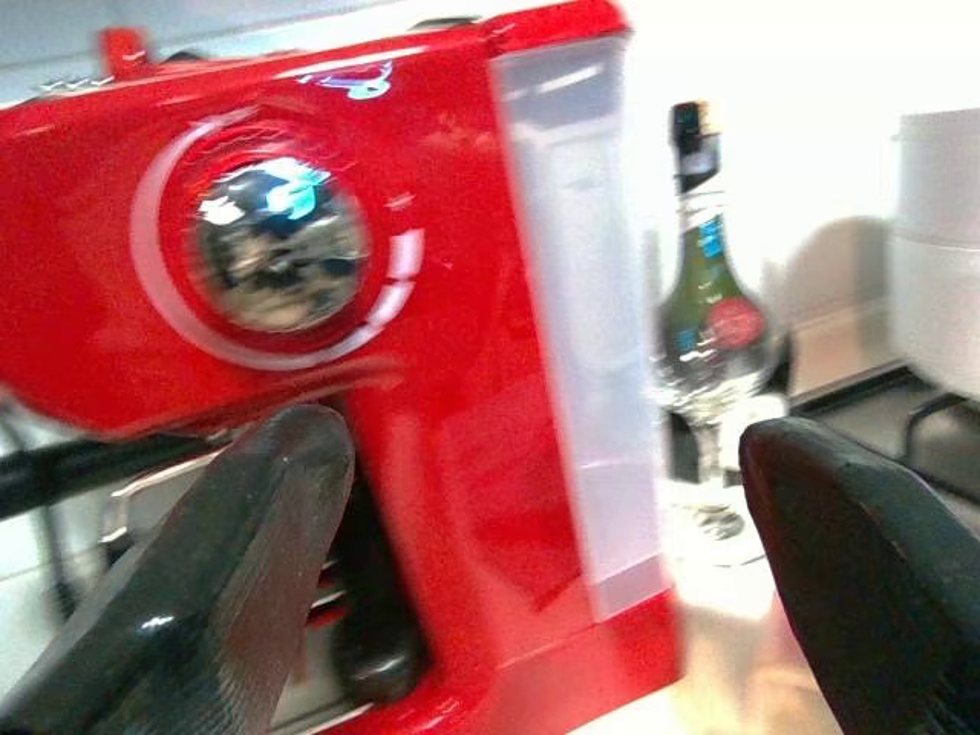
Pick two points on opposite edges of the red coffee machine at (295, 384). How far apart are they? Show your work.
Real size ≈ 19.6 cm
Opposite edges: (23, 402), (645, 361)
Apparent size = √((645 − 23)² + (402 − 361)²) = 623 px
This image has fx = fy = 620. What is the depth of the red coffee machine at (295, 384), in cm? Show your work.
Depth = focal length × real size / apparent size = 620 × 19.6 / 623 = 19.5 cm
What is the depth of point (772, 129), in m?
0.476
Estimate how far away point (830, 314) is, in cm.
54.7
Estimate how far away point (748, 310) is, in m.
0.375
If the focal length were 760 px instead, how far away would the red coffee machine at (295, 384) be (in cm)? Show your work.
Depth = focal length × real size / apparent size = 760 × 19.6 / 623 = 23.9 cm
